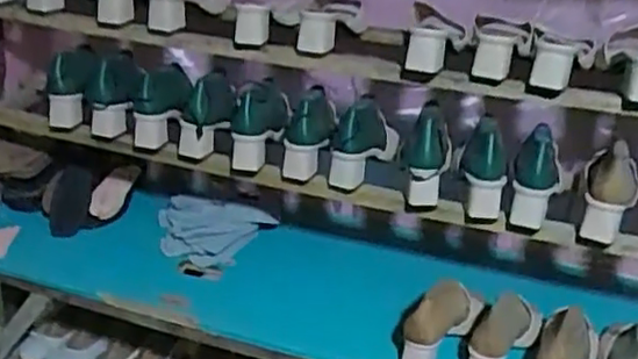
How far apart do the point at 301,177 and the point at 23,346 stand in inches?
36.01

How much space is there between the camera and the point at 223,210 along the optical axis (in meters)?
1.489

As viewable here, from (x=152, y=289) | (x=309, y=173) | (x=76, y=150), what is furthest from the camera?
(x=76, y=150)

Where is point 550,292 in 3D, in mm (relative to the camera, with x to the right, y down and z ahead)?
(430, 210, 1386)

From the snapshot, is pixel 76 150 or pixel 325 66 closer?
pixel 325 66

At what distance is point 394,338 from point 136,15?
0.690 metres

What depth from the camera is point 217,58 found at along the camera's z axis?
1191 millimetres

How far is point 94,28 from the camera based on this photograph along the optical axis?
3.941 ft

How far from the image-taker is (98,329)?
1.673 meters

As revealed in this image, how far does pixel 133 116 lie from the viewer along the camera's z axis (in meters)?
1.264

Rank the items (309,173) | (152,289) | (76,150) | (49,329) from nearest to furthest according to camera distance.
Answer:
(309,173) < (152,289) < (76,150) < (49,329)

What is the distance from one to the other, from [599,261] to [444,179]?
0.408 meters

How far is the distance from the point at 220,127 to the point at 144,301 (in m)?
0.352

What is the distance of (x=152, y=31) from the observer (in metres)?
1.172

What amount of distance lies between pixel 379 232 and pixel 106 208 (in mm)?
592

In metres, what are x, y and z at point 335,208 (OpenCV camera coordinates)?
(0.035, 0.064, 1.611)

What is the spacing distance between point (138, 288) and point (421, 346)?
0.529 meters

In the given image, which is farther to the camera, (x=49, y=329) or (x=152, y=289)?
(x=49, y=329)

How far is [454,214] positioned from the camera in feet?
3.724

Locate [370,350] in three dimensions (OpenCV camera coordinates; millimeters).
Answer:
(86, 289, 1246)

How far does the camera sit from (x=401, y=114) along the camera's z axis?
4.639 ft

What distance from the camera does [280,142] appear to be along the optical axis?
120.2 cm

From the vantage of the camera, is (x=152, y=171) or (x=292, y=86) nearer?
(x=292, y=86)
